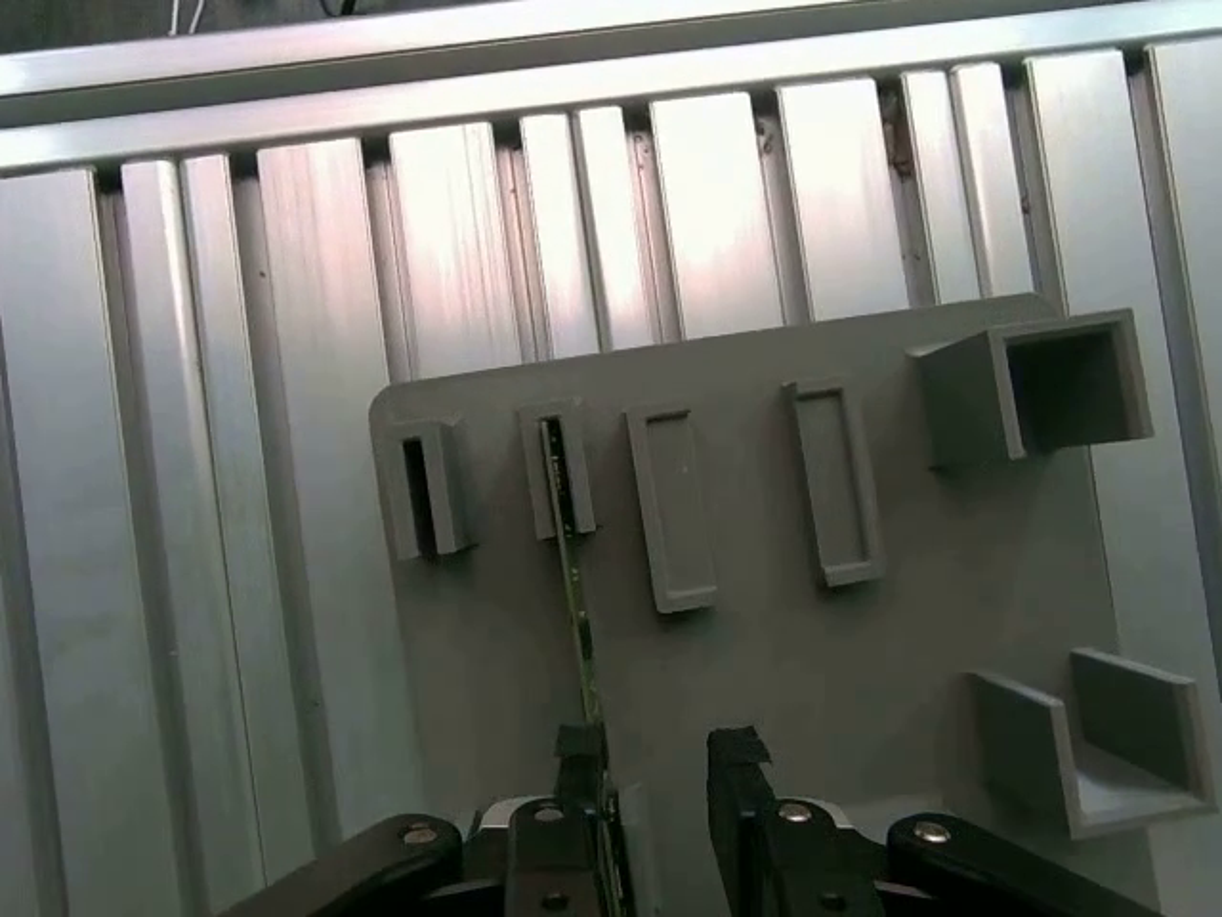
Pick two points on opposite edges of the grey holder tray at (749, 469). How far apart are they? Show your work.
Real size ~ 20.7 cm
Edges: (401, 622), (1109, 597)
Size in pixels = sqrt((1109 - 401)**2 + (622 - 597)**2) = 708 px
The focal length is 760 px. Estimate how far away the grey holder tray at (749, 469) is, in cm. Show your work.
Distance from the camera = focal length * real size / size in pixels = 760 * 20.7 / 708 = 22.2 cm
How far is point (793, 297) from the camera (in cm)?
22.9
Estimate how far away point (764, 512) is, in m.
0.217
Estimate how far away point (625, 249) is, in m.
0.227
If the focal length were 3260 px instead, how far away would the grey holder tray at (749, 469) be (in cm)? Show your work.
Distance from the camera = focal length * real size / size in pixels = 3260 * 20.7 / 708 = 95.3 cm
